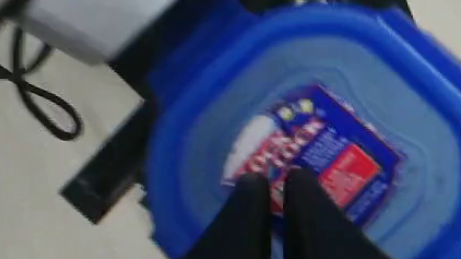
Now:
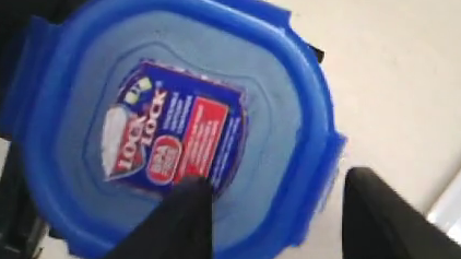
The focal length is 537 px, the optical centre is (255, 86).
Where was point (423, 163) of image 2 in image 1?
out of view
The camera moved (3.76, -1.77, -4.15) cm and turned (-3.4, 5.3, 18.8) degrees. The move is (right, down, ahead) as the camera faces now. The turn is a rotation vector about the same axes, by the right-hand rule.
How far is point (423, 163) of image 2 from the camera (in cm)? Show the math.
Match in image 1: out of view, so can't triangulate
Depth ≈ 35.9 cm
